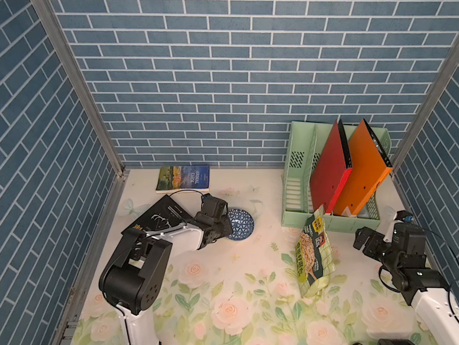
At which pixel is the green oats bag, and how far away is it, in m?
(315, 266), 0.810 m
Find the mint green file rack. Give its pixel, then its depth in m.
(305, 141), 1.064 m
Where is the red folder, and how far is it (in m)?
(329, 177), 0.832 m
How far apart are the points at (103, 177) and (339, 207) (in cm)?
91.1
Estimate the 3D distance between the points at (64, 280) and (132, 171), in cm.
49.2
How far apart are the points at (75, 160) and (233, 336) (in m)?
0.754
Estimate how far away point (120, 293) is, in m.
0.500
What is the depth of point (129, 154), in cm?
121.5
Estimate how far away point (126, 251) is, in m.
0.523
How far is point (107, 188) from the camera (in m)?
1.189
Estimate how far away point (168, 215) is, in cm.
103.4
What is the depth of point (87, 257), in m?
1.018
